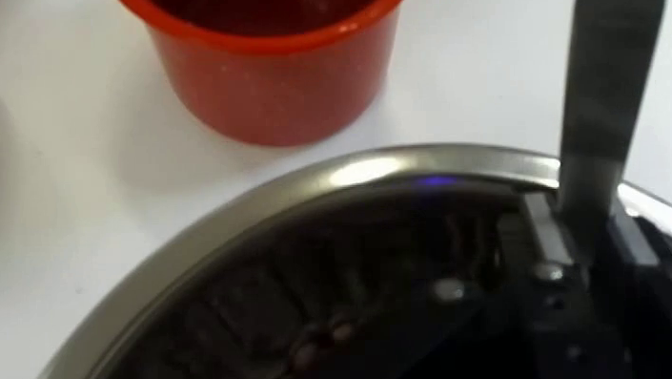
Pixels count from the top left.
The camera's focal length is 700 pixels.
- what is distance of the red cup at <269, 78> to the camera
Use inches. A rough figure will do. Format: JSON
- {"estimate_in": 7}
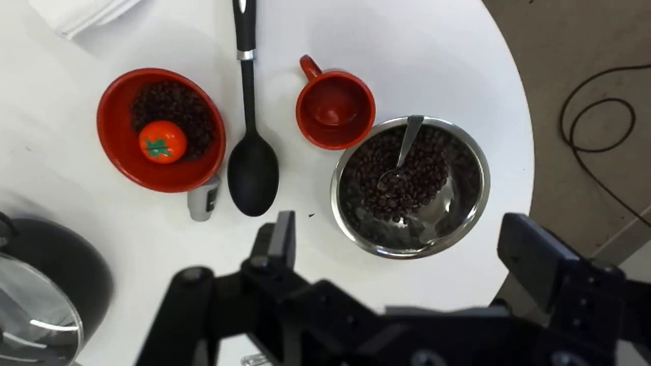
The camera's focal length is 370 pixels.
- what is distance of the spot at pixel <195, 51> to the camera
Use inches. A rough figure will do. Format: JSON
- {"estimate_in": 19}
